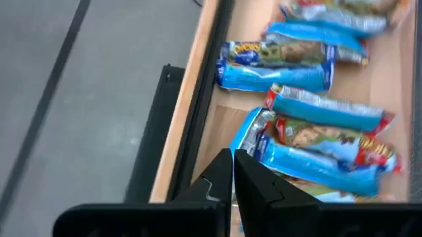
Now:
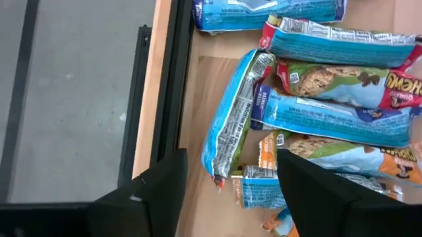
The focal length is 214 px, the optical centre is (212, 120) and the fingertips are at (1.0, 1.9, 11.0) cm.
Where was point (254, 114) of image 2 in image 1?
[255, 156]
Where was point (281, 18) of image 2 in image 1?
[282, 86]
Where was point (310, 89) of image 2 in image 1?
[300, 141]
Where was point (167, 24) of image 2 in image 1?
[196, 78]
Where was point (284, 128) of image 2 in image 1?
[278, 170]
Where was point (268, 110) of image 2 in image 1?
[267, 155]
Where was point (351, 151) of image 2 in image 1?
[329, 194]
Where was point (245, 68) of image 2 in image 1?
[252, 120]
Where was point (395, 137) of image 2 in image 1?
[365, 187]
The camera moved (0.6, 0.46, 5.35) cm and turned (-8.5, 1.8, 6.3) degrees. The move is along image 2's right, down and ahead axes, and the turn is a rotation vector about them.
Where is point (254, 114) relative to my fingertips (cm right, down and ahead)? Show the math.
In image 1: (255, 156)
Lens distortion: small
With the camera's turn undone = (255, 156) rotated by (8.5, -1.8, -6.3) degrees = (249, 119)
Parallax in x = 249 - 254 = -5 px, too small to triangulate
Estimated depth ≈ 18.6 cm
Right of the camera = (x - centre x) * depth / focal length = (254 - 212) * 18.6 / 214 = 3.7 cm
Down from the camera = (y - centre y) * depth / focal length = (114 - 120) * 18.6 / 214 = -0.5 cm
From the fingertips = (right, down, depth) - fingertips = (3.7, -0.5, 18.6) - (1.0, 1.9, 11.0) = (2.7, -2.4, 7.6) cm
Between the fingers? no
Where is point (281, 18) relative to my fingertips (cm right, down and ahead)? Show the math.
In image 1: (282, 86)
Lens distortion: small
With the camera's turn undone = (282, 86) rotated by (8.5, -1.8, -6.3) degrees = (271, 46)
Parallax in y = 46 - 18 = 28 px
Pixels from centre = 46 - 120 = -74 px
Depth = (focal length * move down - pixels from centre * move ahead) / parallax = (214 * 0.46 - (-74) * 5.35) / 28 = (98.44 - (-395.9)) / 28 = 494.34 / 28 = 17.7 cm
Right of the camera = (x - centre x) * depth / focal length = (281 - 212) * 17.7 / 214 = 5.7 cm
Down from the camera = (y - centre y) * depth / focal length = (18 - 120) * 17.7 / 214 = -8.4 cm
From the fingertips = (right, down, depth) - fingertips = (5.7, -8.4, 17.7) - (1.0, 1.9, 11.0) = (4.7, -10.3, 6.7) cm
Between the fingers? no
